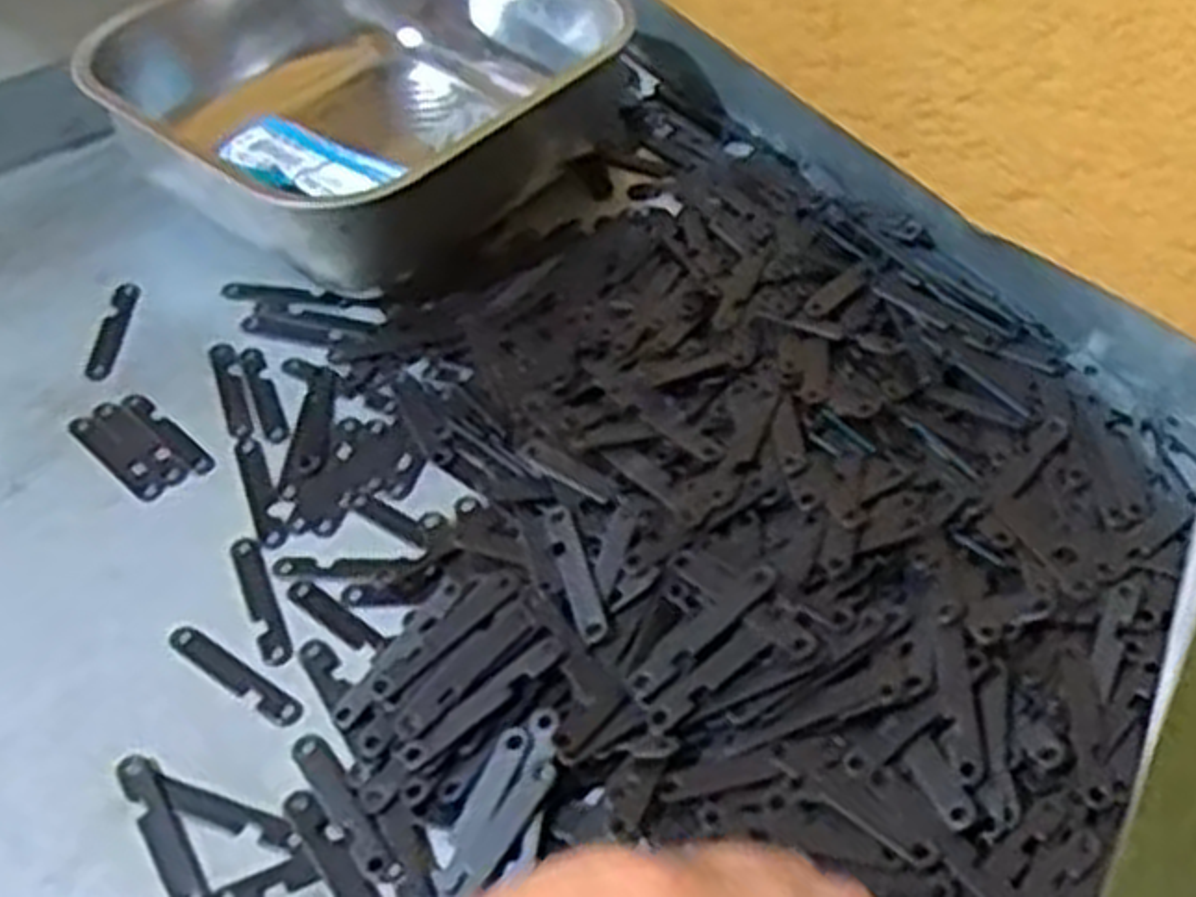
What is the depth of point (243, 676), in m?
0.417
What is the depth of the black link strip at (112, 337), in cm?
53.4
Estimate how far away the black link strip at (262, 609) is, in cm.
43.1
